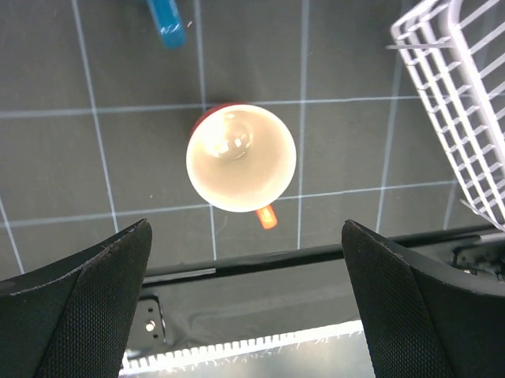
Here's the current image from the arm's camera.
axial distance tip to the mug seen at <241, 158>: 15.7 cm
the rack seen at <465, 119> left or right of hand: right
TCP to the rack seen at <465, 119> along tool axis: 17.2 cm
